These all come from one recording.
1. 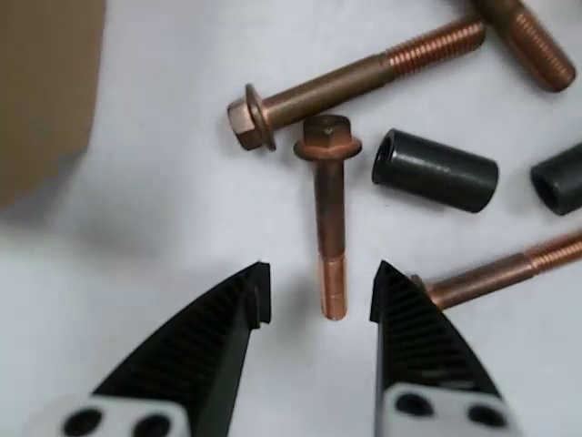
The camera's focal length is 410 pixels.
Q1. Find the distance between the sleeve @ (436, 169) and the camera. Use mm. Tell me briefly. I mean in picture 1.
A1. About 121 mm.

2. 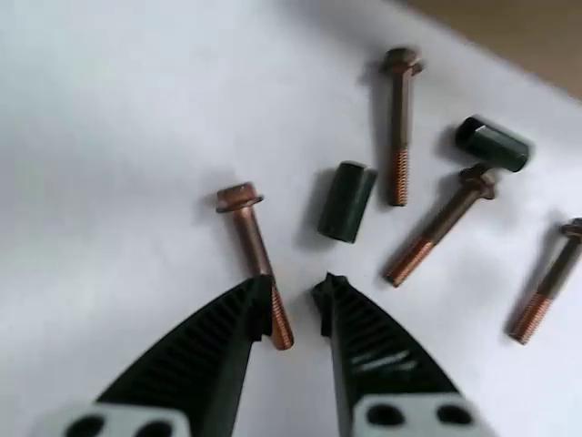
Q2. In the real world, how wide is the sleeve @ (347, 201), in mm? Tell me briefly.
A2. Somewhere near 18 mm.

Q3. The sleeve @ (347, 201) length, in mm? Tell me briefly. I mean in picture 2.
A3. I'd say 35 mm.

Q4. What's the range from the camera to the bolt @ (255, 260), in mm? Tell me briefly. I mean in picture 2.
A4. That's 173 mm.

